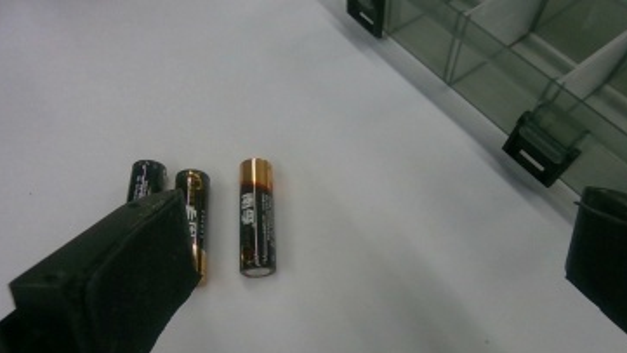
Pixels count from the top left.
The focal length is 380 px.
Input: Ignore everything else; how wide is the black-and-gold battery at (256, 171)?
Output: 0.5 inches
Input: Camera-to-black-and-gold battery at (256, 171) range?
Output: 6.3 inches
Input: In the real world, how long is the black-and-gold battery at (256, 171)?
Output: 2.0 inches
